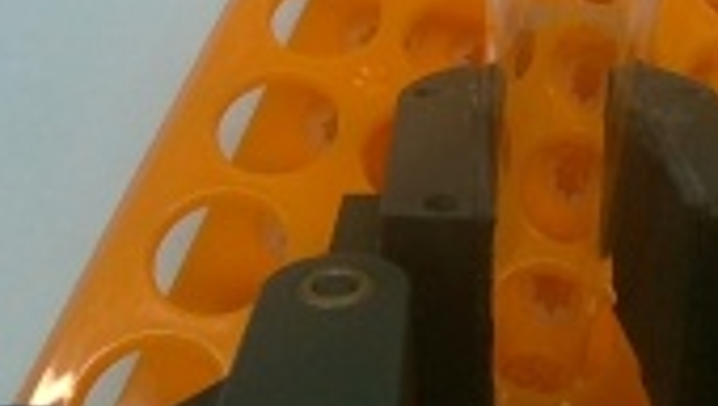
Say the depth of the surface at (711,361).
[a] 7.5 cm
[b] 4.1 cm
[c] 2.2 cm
a
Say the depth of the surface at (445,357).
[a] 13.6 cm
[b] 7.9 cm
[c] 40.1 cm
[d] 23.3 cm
b
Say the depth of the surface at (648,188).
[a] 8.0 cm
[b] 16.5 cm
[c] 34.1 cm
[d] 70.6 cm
a
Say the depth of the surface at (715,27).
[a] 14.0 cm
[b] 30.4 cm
a
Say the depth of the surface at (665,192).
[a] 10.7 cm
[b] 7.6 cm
b
